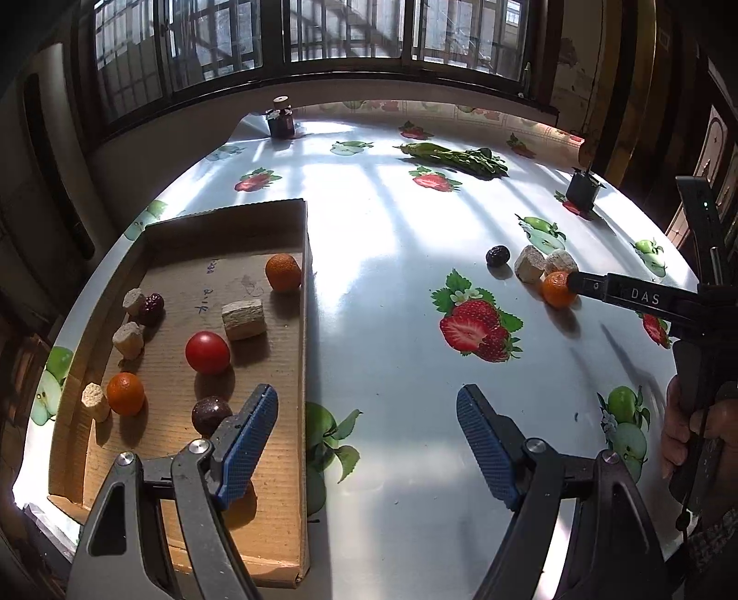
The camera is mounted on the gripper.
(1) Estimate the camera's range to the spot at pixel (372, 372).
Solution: Approximately 18.7 cm.
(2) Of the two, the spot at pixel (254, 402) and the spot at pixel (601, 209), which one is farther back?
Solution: The spot at pixel (601, 209).
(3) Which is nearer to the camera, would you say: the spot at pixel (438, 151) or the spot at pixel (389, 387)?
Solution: The spot at pixel (389, 387).
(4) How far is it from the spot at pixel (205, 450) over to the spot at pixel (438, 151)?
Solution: Approximately 49.5 cm.
